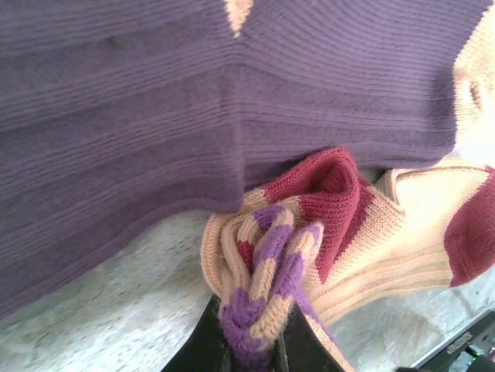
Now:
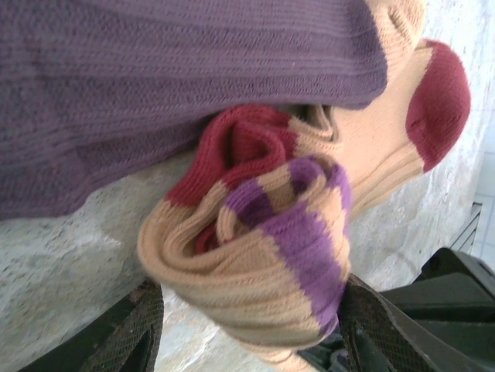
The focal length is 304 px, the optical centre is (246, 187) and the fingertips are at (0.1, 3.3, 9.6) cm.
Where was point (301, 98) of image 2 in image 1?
[381, 144]
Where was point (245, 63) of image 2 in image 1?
[351, 120]
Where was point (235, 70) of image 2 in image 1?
[344, 123]
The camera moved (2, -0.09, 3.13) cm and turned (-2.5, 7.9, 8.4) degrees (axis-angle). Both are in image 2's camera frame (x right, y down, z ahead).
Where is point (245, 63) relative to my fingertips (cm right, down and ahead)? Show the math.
Same point in image 1: (351, 120)
Lens distortion: small
Corrected for the turn = (351, 120) rotated by (2.5, -7.9, -8.4) degrees = (296, 97)
Parallax in x = 296 − 245 = 51 px
Pixels from centre = 296 − 246 = 50 px
Depth = (focal length × move right − pixels from centre × move ahead) / parallax = (304 × 2 − 50 × 3.13) / 51 = (608 − 156.5) / 51 = 451.5 / 51 = 8.9 cm
Right of the camera = (x − centre x) × depth / focal length = (245 − 246) × 8.9 / 304 = 0.0 cm
Down from the camera = (y − centre y) × depth / focal length = (63 − 187) × 8.9 / 304 = -3.6 cm
From the fingertips = (right, down, depth) − fingertips = (0.0, -3.6, 8.9) − (0.1, 3.3, 9.6) = (-0.1, -6.9, -0.7) cm
If I closed now, would that point be between the fingertips? no
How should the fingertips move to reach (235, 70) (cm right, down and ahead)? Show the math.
Same point in image 1: (344, 123)
Lens distortion: small
Corrected for the turn = (344, 123) rotated by (2.5, -7.9, -8.4) degrees = (289, 101)
Parallax in x = 289 − 235 = 54 px
Pixels from centre = 289 − 246 = 43 px
Depth = (focal length × move right − pixels from centre × move ahead) / parallax = (304 × 2 − 43 × 3.13) / 54 = (608 − 134.59) / 54 = 473.41 / 54 = 8.8 cm
Right of the camera = (x − centre x) × depth / focal length = (235 − 246) × 8.8 / 304 = -0.3 cm
Down from the camera = (y − centre y) × depth / focal length = (70 − 187) × 8.8 / 304 = -3.4 cm
From the fingertips = (right, down, depth) − fingertips = (-0.3, -3.4, 8.8) − (0.1, 3.3, 9.6) = (-0.4, -6.7, -0.8) cm
If I closed now, would that point be between the fingertips? no
